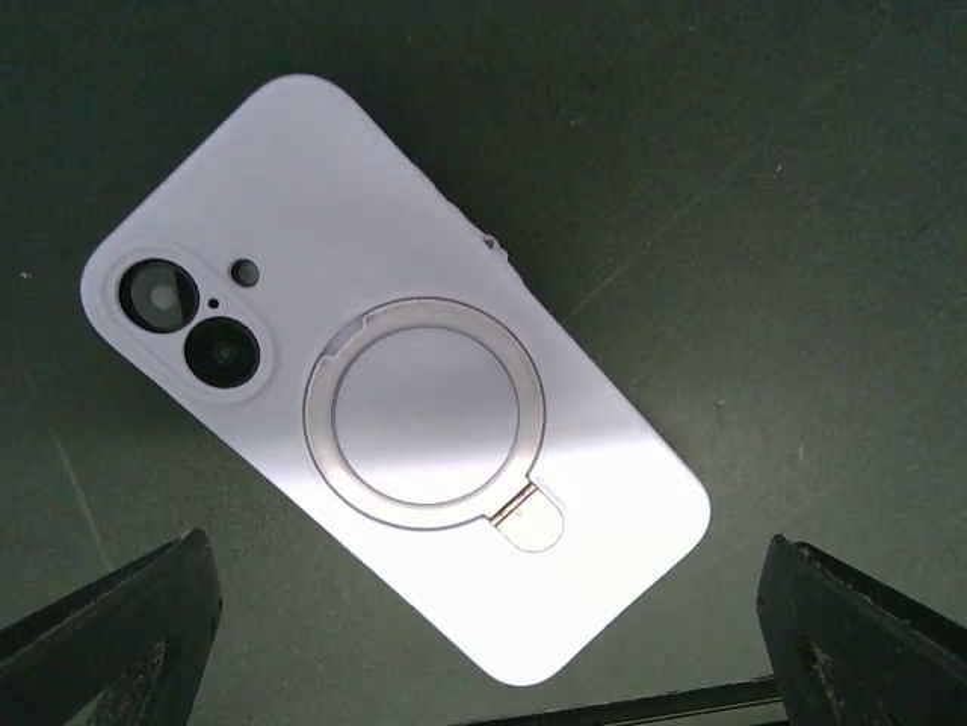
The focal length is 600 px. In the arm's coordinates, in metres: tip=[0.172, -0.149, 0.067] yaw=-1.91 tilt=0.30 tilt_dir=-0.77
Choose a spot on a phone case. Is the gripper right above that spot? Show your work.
Phone case: pixel (420, 407)
Where the gripper would land: (465, 468)
Gap right in the picture ≈ -0.010 m
Gap up in the picture ≈ 0.016 m
Picture right, in the arm's axes = (cos(yaw), sin(yaw)) = (cos(-1.91), sin(-1.91)) = (-0.333, -0.943)
Picture up, in the arm's axes = (-sin(yaw), cos(yaw)) = (0.943, -0.333)
Move = gap right · picture right + gap up · picture up = -0.010 · (-0.333, -0.943) + 0.016 · (0.943, -0.333) = (0.018, 0.004) m
Goal = tip + move = (0.172, -0.149) + (0.018, 0.004) = (0.190, -0.145) m
Length of the move = √(0.018² + 0.004²) = 0.018 m
Lined up (within 0.02 m)? 0.018 < 0.02, so yes
